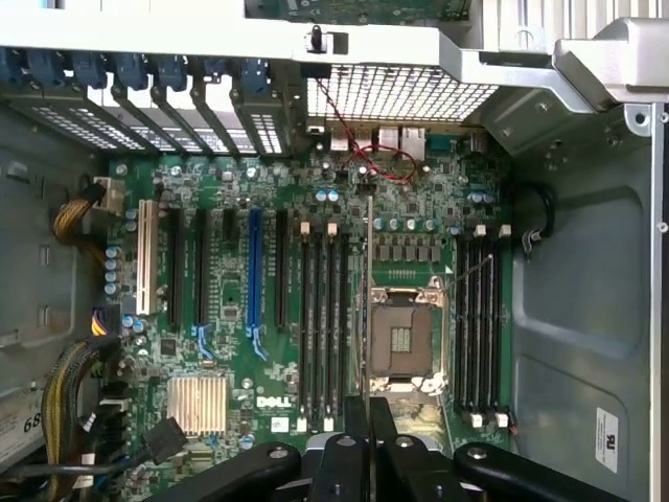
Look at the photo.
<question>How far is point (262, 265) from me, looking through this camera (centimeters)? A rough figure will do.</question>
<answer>Roughly 33 cm.</answer>
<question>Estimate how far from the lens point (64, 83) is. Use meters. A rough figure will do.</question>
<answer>Roughly 0.21 m.</answer>
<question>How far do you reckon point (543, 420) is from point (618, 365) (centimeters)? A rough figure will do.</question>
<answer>Roughly 9 cm.</answer>
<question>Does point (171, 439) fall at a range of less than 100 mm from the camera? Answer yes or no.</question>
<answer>No.</answer>
